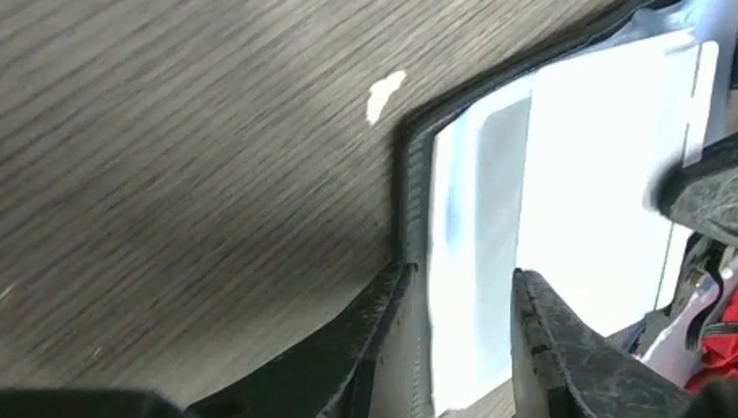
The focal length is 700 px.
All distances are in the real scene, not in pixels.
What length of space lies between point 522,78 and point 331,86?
49 mm

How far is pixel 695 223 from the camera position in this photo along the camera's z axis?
0.182m

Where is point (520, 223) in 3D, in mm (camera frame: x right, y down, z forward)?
(36, 3, 163)

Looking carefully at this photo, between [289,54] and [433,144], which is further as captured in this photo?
[433,144]

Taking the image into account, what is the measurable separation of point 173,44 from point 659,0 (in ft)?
0.419

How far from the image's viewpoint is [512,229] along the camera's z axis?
16.3cm

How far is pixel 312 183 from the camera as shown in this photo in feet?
0.397

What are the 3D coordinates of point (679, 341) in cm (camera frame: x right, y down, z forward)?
(21.9, 9.4, 46.9)

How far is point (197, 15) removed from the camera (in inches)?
3.55

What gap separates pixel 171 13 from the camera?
0.288ft

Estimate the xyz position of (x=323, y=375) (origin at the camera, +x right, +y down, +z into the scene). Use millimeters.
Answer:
(-5, 20, 87)

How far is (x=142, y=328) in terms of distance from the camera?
0.366ft

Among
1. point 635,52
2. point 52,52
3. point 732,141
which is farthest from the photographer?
point 732,141

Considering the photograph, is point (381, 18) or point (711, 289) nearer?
point (381, 18)

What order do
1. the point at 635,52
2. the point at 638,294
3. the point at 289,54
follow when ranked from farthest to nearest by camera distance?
1. the point at 638,294
2. the point at 635,52
3. the point at 289,54

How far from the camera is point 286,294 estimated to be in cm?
13.2

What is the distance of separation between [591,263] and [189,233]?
118 mm

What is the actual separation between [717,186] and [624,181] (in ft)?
0.088

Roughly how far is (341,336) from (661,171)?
0.119m

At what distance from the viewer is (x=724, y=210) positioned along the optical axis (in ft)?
0.594

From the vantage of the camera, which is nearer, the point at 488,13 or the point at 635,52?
the point at 488,13

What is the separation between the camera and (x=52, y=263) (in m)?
0.095

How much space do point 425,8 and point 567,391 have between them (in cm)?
7.0
